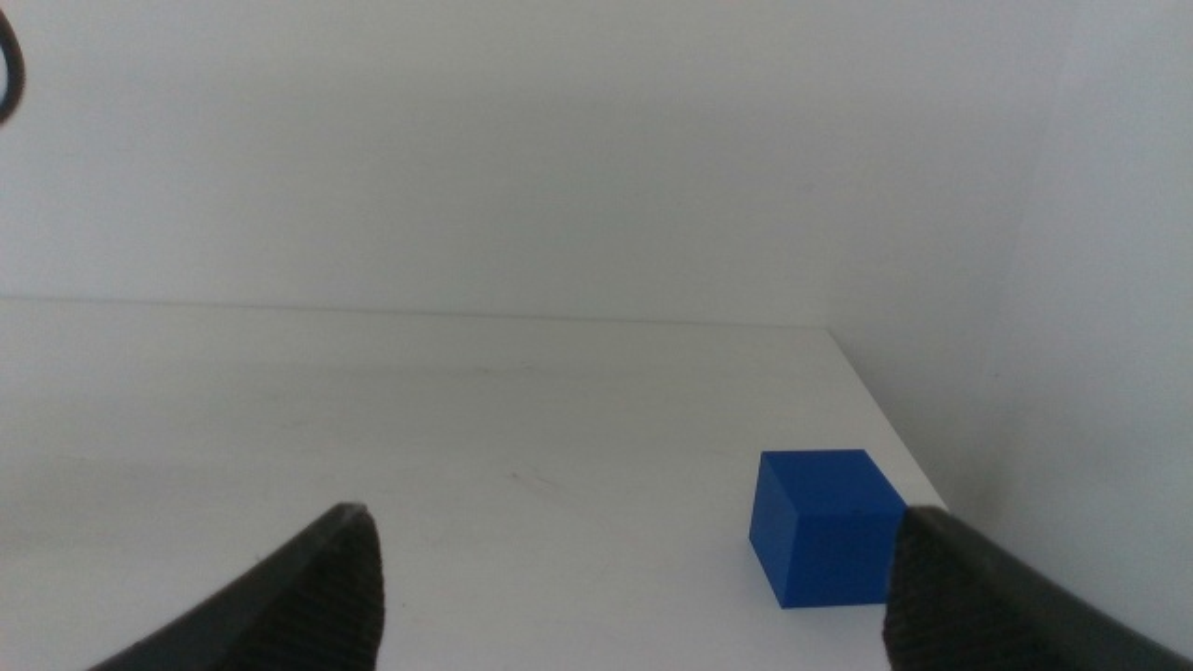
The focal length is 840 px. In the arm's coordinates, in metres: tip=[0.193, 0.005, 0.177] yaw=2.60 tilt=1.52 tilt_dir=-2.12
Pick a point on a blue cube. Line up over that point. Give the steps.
Blue cube: at (830, 506)
Going straight down, the gripper lands: below the picture
Gap right in the picture ≈ 0.102 m
Gap up in the picture ≈ 0.206 m
Picture right, in the arm's axes = (cos(yaw), sin(yaw)) = (cos(2.60), sin(2.60)) = (-0.857, 0.516)
Picture up, in the arm's axes = (-sin(yaw), cos(yaw)) = (-0.516, -0.857)
Move = gap right × picture right + gap up × picture up = 0.102 × (-0.857, 0.516) + 0.206 × (-0.516, -0.857) = (-0.194, -0.124) m
Goal = tip + move = (0.193, 0.005) + (-0.194, -0.124) = (-0.001, -0.119) m
Length of the move = √((-0.194)² + (-0.124)²) = 0.230 m
Lined up already (within 0.02 m)? 0.230 ≥ 0.02, so no
